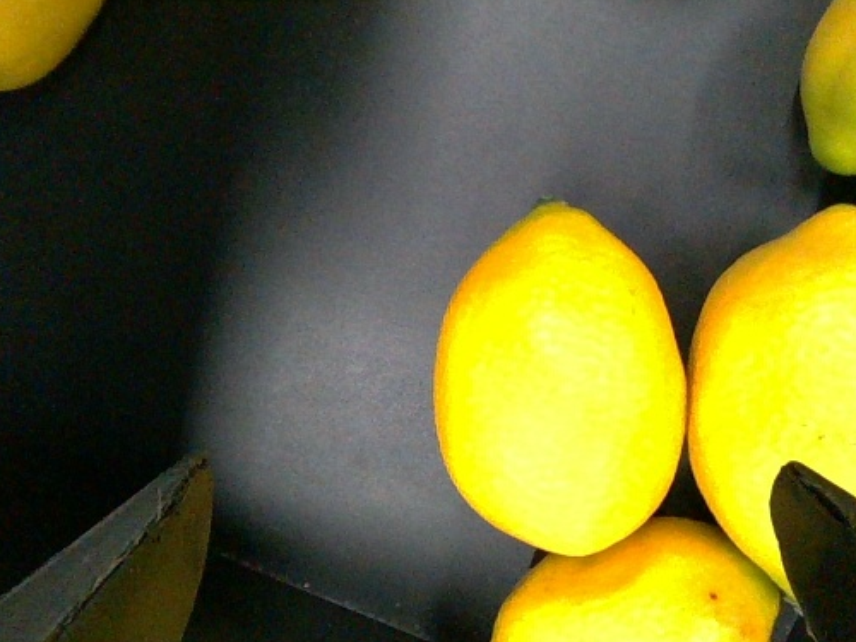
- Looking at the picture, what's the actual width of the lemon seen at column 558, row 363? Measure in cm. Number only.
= 5.8
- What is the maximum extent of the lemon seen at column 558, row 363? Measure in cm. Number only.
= 8.6
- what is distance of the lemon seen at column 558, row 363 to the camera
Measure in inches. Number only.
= 5.8
